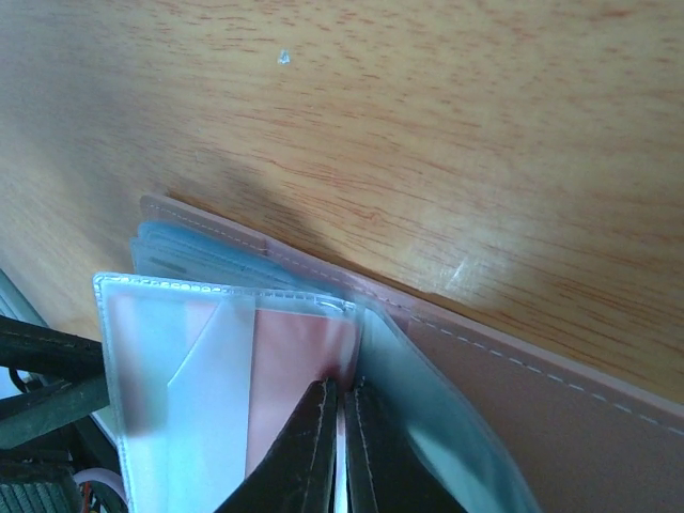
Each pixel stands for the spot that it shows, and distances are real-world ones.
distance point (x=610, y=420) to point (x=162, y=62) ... 12.9 cm.
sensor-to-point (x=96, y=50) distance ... 13.8 cm.
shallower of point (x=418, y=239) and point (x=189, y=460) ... Point (x=418, y=239).
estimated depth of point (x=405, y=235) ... 7.7 cm.
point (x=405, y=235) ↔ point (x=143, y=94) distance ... 9.7 cm.
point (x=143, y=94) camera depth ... 12.6 cm.
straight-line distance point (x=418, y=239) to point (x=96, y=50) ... 13.1 cm.
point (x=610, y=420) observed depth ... 6.2 cm.
